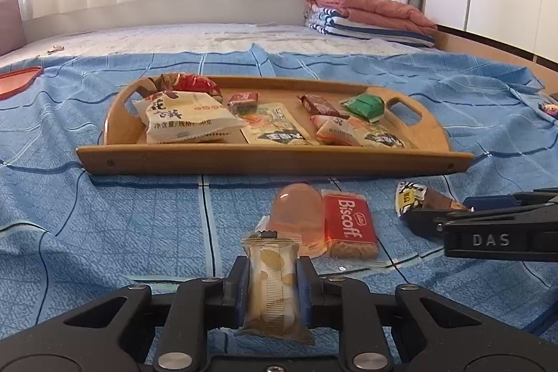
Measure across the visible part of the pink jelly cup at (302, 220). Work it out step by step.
Real span ≈ 3.5 cm
Endpoints: (267, 223), (324, 219)
Apparent span = √((324 - 267)² + (223 - 219)²) = 57 px
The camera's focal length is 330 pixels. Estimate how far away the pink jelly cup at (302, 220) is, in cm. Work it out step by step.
Depth = focal length · real span / apparent span = 330 · 3.5 / 57 = 20.3 cm
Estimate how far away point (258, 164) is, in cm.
27.4
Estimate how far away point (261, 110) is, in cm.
38.6
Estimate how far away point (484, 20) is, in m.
1.08
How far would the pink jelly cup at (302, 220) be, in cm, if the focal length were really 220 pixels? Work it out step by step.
Depth = focal length · real span / apparent span = 220 · 3.5 / 57 = 13.5 cm
